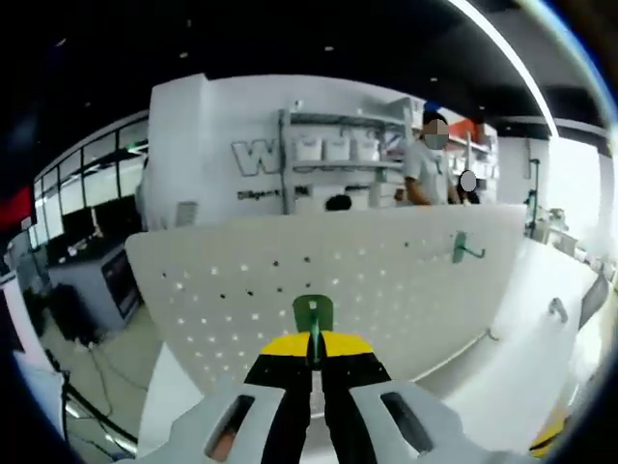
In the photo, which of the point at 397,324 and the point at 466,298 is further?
the point at 466,298

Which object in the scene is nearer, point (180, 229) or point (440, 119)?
point (180, 229)

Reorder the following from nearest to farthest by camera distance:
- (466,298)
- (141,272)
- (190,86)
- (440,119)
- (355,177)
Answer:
(141,272)
(466,298)
(440,119)
(190,86)
(355,177)

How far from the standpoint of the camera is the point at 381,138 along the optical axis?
263.2cm

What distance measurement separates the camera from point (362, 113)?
200.7cm

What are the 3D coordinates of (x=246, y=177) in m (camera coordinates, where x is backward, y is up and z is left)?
(-2.394, 0.732, 0.805)

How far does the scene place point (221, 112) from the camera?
2.042 metres

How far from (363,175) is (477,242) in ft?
9.003

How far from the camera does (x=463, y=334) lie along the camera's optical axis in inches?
12.85

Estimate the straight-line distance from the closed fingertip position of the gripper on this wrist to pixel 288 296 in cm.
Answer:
5.9

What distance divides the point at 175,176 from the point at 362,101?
263.7 cm

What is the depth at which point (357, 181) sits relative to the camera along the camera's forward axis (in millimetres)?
2791

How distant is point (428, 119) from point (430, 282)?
1.598m

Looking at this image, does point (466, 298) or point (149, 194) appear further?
point (149, 194)

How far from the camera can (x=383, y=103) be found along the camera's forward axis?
2483 mm

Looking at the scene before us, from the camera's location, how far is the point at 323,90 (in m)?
2.247

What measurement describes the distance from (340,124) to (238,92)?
1.386 m

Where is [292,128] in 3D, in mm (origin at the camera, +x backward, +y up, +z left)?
(-2285, 1336, 240)

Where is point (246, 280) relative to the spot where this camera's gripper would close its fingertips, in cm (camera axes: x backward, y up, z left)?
(-4.2, 1.3, 5.3)

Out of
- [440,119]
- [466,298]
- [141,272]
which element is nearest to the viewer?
[141,272]

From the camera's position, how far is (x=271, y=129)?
2.283 metres

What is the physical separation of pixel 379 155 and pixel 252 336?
8.994 feet

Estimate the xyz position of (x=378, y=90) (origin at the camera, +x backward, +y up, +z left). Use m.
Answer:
(-2.392, 2.184, -0.997)

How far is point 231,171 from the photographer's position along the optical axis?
7.599ft

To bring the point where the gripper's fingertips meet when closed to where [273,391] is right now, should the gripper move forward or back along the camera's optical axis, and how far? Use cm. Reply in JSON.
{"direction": "back", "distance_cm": 7.2}

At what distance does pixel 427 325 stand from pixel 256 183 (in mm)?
2486

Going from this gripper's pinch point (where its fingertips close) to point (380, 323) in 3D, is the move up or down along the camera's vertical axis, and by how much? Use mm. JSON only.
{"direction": "down", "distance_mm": 54}
